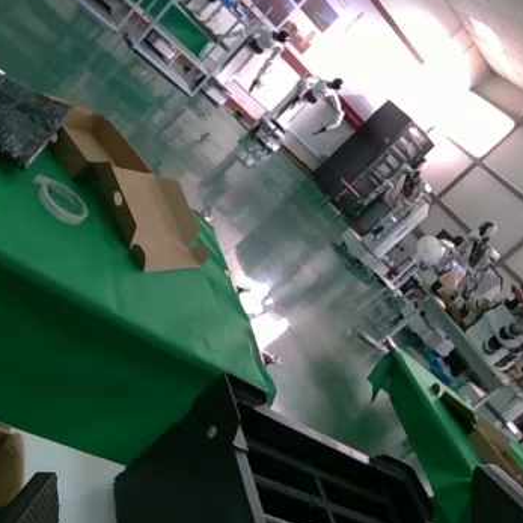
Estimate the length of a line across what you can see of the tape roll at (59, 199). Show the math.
Real size: about 10.5 cm
Edge pixels: (35, 176), (81, 222)
Apparent size = sqrt((81 - 35)^2 + (222 - 176)^2) = 65 px
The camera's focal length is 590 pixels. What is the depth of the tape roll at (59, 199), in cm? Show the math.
Distance = focal length * real size / apparent size = 590 * 10.5 / 65 = 95.3 cm
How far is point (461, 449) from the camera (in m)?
1.69
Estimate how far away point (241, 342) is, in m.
1.12
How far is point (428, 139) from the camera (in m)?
8.12
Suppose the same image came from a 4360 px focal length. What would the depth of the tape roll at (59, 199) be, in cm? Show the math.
Distance = focal length * real size / apparent size = 4360 * 10.5 / 65 = 704.3 cm
